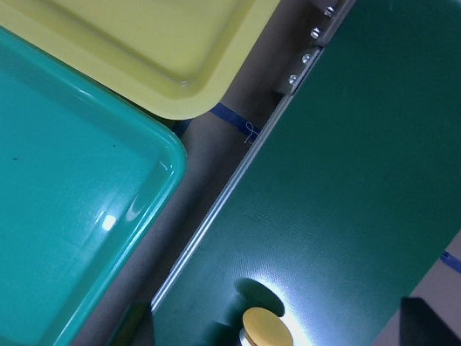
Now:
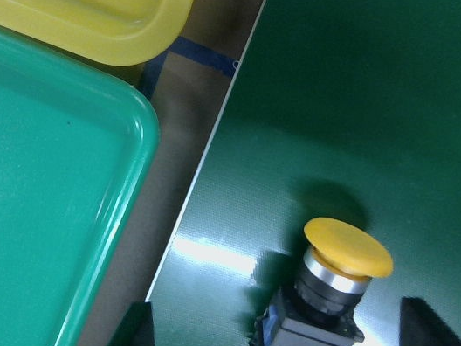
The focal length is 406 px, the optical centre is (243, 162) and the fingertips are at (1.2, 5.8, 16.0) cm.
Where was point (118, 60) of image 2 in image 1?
[169, 115]
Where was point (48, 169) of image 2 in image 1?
[91, 177]
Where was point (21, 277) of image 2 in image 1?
[51, 254]
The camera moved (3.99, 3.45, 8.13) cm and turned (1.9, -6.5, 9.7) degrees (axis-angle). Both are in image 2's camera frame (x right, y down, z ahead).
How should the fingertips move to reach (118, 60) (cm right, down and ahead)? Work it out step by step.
Same point in image 1: (169, 115)
Lens distortion: small
With the camera's turn undone = (169, 115) rotated by (-1.9, 6.5, -9.7) degrees = (210, 138)
Parallax in x = 210 - 118 = 92 px
Pixels from centre = 210 - 243 = -33 px
Depth = (focal length * move right - pixels from centre * move ahead) / parallax = (406 * 3.99 - (-33) * 8.13) / 92 = (1619.94 - (-268.29)) / 92 = 1888.23 / 92 = 20.5 cm
Right of the camera = (x - centre x) * depth / focal length = (118 - 243) * 20.5 / 406 = -6.3 cm
Down from the camera = (y - centre y) * depth / focal length = (60 - 162) * 20.5 / 406 = -5.2 cm
Offset = (right, down, depth) - fingertips = (-6.3, -5.2, 20.5) - (1.2, 5.8, 16.0) = (-7.5, -11.0, 4.5) cm
Between the fingers? no
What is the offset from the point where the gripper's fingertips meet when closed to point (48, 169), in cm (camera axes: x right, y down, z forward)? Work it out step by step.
Same point in image 1: (91, 177)
Lens distortion: small
With the camera's turn undone = (91, 177) rotated by (-1.9, 6.5, -9.7) degrees = (147, 211)
Parallax in x = 147 - 48 = 99 px
Pixels from centre = 147 - 243 = -96 px
Depth = (focal length * move right - pixels from centre * move ahead) / parallax = (406 * 3.99 - (-96) * 8.13) / 99 = (1619.94 - (-780.48)) / 99 = 2400.42 / 99 = 24.2 cm
Right of the camera = (x - centre x) * depth / focal length = (48 - 243) * 24.2 / 406 = -11.6 cm
Down from the camera = (y - centre y) * depth / focal length = (169 - 162) * 24.2 / 406 = 0.4 cm
Offset = (right, down, depth) - fingertips = (-11.6, 0.4, 24.2) - (1.2, 5.8, 16.0) = (-12.8, -5.4, 8.2) cm
Between the fingers? no
